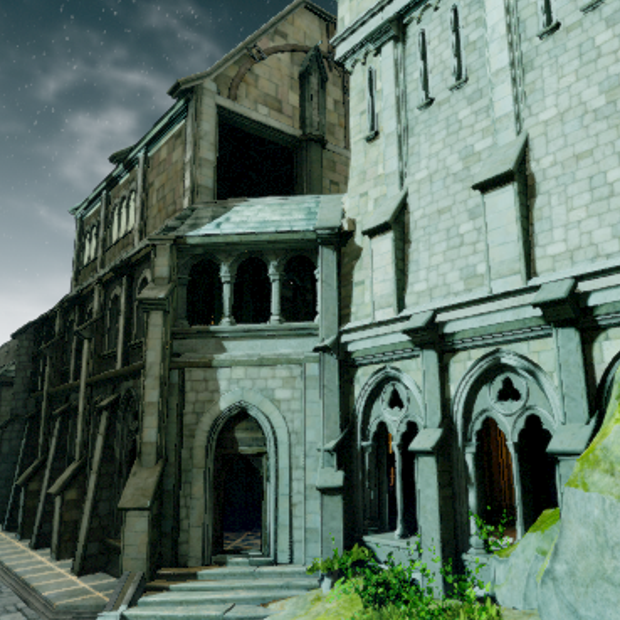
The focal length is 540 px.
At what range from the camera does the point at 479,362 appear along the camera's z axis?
10.8 m

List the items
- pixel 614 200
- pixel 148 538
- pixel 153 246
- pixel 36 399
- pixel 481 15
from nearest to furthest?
pixel 614 200
pixel 481 15
pixel 148 538
pixel 153 246
pixel 36 399

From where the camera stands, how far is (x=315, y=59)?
20.9 metres

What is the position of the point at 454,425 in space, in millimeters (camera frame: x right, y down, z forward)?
(3123, 2475, 11142)

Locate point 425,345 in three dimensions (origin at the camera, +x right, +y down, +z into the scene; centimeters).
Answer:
(262, 78, 1168)

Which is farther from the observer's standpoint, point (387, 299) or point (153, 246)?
point (153, 246)

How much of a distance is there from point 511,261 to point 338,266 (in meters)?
6.01

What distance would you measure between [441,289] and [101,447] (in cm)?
1069

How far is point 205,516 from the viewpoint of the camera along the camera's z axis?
1390 centimetres

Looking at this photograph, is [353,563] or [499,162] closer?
[499,162]

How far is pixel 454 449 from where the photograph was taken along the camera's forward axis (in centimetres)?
1106

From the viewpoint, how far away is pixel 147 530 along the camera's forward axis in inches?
525

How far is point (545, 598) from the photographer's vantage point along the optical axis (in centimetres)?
751

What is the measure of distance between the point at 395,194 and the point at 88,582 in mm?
12741

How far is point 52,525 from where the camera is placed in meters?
17.9

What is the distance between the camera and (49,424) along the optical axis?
22.4 metres

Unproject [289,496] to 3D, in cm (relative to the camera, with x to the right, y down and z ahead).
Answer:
(-43, 473, 1369)

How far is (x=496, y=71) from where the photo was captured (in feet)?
37.7

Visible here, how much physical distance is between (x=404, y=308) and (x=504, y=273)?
9.86 ft

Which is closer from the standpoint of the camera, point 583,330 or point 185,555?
point 583,330

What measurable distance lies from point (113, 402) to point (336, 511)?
7559 millimetres

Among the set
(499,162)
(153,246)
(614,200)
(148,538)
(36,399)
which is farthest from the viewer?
(36,399)

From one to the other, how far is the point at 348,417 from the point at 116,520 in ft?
23.9
